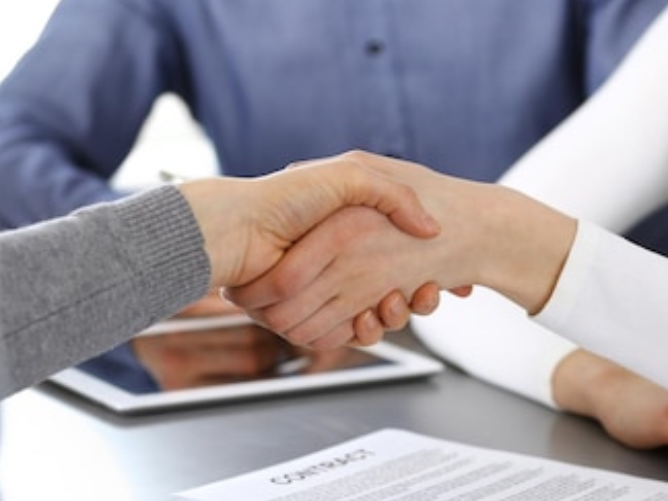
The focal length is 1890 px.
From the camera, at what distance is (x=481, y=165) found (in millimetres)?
2685

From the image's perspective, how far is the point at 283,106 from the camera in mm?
2690

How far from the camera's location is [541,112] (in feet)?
8.72

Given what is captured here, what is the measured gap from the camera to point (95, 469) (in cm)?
155

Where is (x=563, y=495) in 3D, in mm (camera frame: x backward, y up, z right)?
(-1469, -191, 179)

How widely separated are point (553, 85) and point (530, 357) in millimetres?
944

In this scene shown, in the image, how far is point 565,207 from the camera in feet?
6.61

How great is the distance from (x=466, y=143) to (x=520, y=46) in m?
0.16

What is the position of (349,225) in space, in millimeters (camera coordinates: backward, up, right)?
(-1601, 21, 13)

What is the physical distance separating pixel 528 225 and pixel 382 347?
1.29 feet

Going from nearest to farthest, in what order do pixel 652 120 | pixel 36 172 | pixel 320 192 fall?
pixel 320 192, pixel 652 120, pixel 36 172

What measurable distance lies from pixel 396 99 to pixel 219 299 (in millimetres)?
668

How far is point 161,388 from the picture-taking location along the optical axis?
176 centimetres

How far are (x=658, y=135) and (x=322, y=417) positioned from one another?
0.55 metres

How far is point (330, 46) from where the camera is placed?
106 inches

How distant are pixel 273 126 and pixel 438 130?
0.23 meters

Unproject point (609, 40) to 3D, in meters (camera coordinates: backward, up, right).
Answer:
(-2.55, 0.28, 0.37)

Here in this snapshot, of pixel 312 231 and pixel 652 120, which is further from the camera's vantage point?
pixel 652 120

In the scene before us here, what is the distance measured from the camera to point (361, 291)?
1.64m

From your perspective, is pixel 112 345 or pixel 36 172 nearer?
pixel 112 345

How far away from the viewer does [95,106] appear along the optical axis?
8.67 ft

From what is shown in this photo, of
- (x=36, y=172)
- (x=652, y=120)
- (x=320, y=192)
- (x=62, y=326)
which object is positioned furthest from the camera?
(x=36, y=172)

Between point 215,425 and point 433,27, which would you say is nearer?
point 215,425
